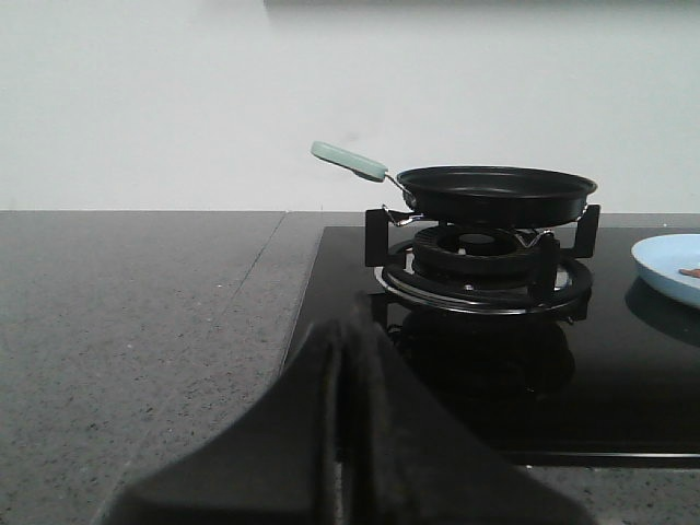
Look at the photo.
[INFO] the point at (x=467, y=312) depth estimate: 39.6 centimeters
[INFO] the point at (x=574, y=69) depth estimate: 68.6 centimeters
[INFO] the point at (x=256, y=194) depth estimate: 75.1 centimeters
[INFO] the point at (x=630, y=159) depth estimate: 71.9 centimeters
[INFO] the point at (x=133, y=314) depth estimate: 41.9 centimeters
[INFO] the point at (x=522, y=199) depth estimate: 38.8 centimeters
